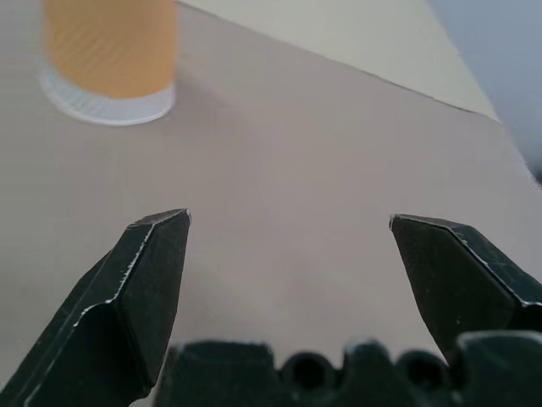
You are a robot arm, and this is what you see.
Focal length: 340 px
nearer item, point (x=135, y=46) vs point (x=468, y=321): point (x=468, y=321)
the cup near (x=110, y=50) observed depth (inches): 6.3
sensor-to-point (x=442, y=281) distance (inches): 3.0
